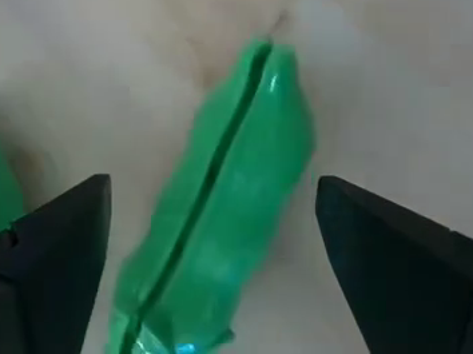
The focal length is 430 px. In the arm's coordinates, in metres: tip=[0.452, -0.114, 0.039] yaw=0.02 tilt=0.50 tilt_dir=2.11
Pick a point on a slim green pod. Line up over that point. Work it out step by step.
Slim green pod: at (219, 194)
Spot straight below the gripper: (217, 192)
Error right in the picture ≈ 0.001 m
Error up in the picture ≈ -0.001 m
Picture right, in the arm's axes = (cos(yaw), sin(yaw)) = (cos(0.02), sin(0.02)) = (1.000, 0.020)
Picture up, in the arm's axes = (-sin(yaw), cos(yaw)) = (-0.020, 1.000)
Move = error right · picture right + error up · picture up = 0.001 · (1.000, 0.020) + (-0.001) · (-0.020, 1.000) = (0.001, -0.001) m
New position = tip + move = (0.452, -0.114) + (0.001, -0.001) = (0.453, -0.115) m
Distance to move = √(0.001² + (-0.001)²) = 0.001 m
Lined up already (within 0.02 m)? 0.001 < 0.02, so yes
